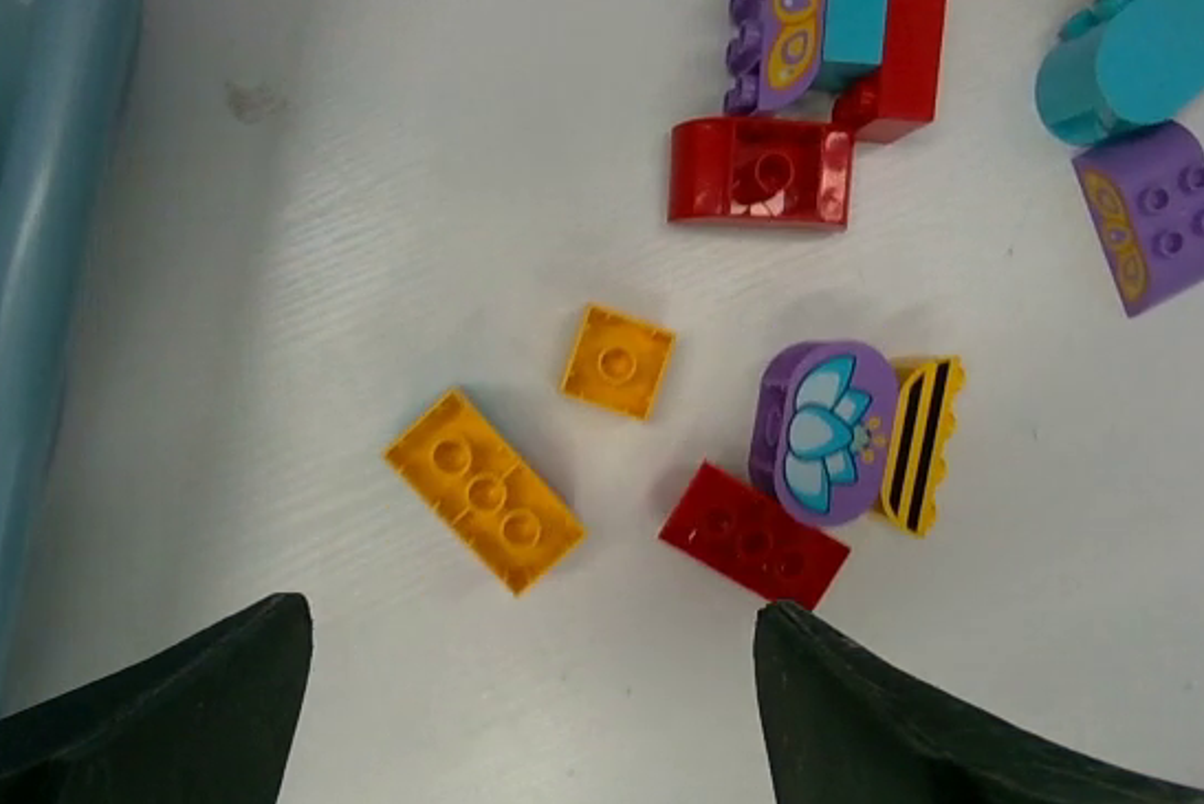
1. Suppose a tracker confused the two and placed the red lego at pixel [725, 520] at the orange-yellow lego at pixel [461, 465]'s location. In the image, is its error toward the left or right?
left
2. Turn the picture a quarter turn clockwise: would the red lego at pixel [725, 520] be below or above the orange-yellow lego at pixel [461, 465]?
below
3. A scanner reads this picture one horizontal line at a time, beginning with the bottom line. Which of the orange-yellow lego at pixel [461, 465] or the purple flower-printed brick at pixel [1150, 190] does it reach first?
the orange-yellow lego
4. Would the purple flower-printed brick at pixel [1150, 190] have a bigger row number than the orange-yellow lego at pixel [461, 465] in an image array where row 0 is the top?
no
